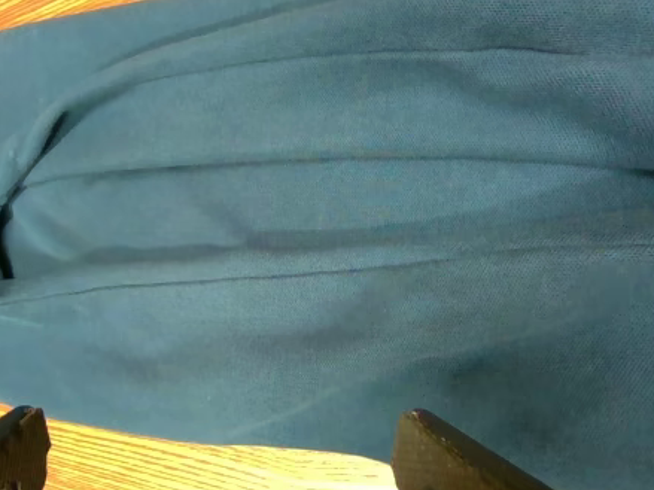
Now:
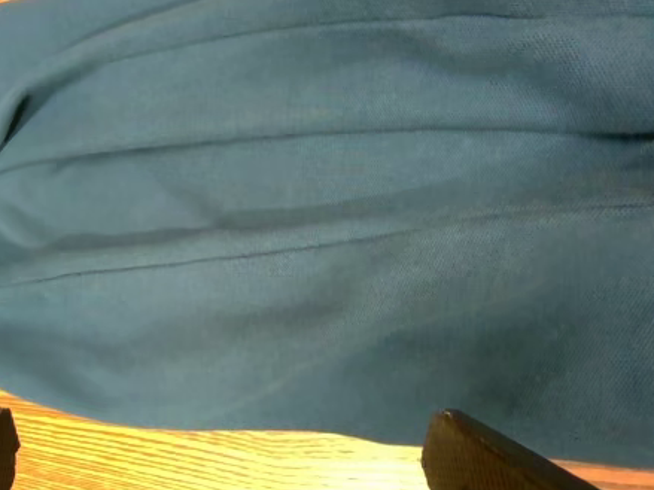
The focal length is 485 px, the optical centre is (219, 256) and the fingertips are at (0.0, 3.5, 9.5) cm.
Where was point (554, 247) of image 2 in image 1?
[594, 282]
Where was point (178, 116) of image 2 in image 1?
[213, 137]
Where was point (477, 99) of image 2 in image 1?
[515, 130]
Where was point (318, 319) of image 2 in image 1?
[347, 343]
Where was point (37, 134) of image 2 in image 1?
[74, 149]
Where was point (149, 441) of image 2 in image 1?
[171, 454]
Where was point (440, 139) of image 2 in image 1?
[476, 169]
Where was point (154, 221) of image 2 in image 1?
[185, 236]
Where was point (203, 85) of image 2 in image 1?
[239, 107]
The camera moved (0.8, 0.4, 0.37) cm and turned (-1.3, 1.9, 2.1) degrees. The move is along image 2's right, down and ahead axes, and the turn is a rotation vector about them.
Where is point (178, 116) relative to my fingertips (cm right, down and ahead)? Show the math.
Match in image 1: (213, 137)
Lens distortion: small, but the shift is too small to rely on once the turn is undone
Depth: about 26.0 cm
Right of the camera = (x - centre x) * depth / focal length = (178 - 219) * 26.0 / 485 = -2.2 cm
Down from the camera = (y - centre y) * depth / focal length = (116 - 256) * 26.0 / 485 = -7.5 cm
Offset = (right, down, depth) - fingertips = (-2.2, -7.5, 26.0) - (0.0, 3.5, 9.5) = (-2.2, -11.0, 16.5) cm
Would the fingertips close on that exact spot? no
